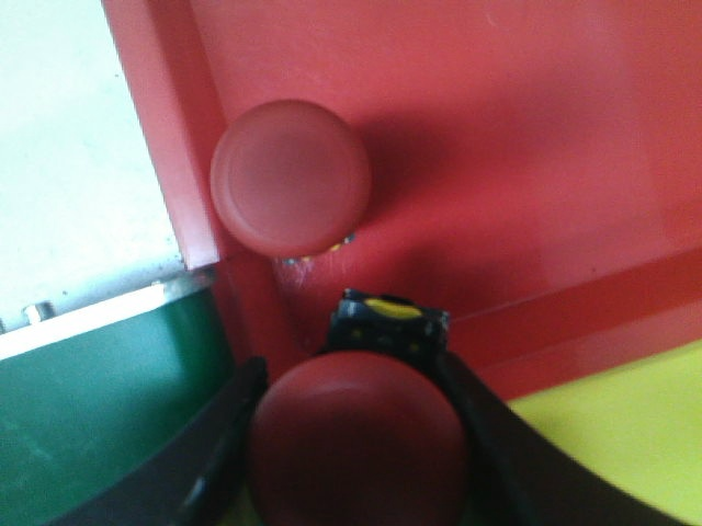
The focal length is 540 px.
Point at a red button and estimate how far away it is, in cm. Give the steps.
Location: (291, 170)
Edges: (211, 179), (370, 179)
Apparent size = 370 - 211 = 159 px
Actual size ~ 3.9 cm
Distance = focal length * actual size / apparent size = 540 * 3.9 / 159 = 13.2 cm
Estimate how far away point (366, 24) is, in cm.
20.8
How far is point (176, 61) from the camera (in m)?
0.180
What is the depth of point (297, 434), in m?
0.081
